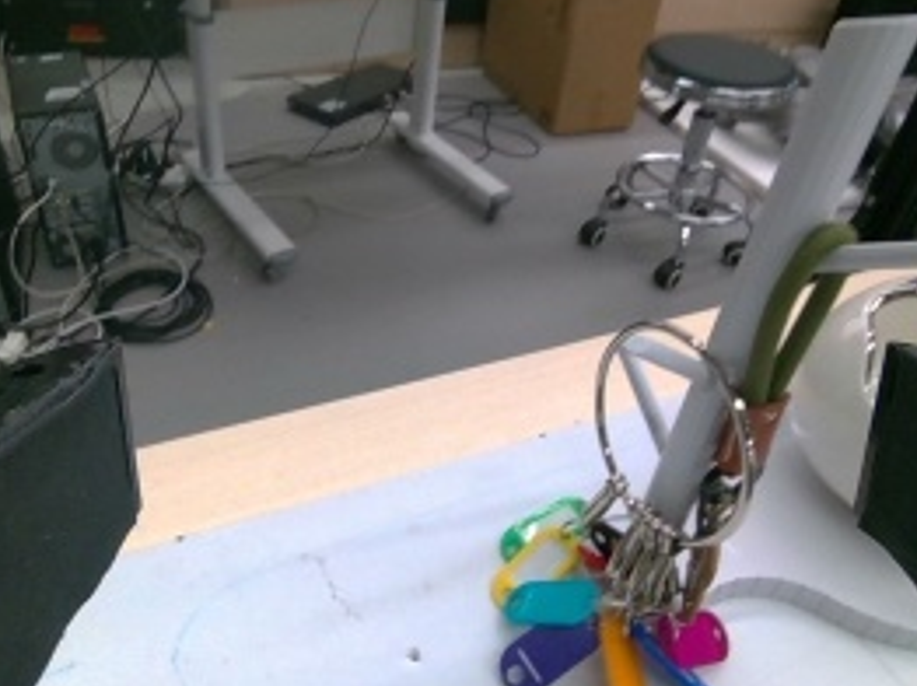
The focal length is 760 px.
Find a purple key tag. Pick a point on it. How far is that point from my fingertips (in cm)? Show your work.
Where the fingertips would meet: pixel (485, 379), depth ≈ 11.4 cm
Purple key tag: pixel (547, 652), depth ≈ 31.3 cm
Forward = object depth - fingertip depth = 31.3 - 11.4 = 19.9 cm
Right of the fingertips ≈ 4.3 cm
Down from the fingertips ≈ 12.6 cm
Distance = √(forward² + right² + down²) = √(19.9² + 4.3² + 12.6²) = 23.9 cm
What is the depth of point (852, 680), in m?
0.328
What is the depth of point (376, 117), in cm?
225.9
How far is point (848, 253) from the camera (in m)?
0.218
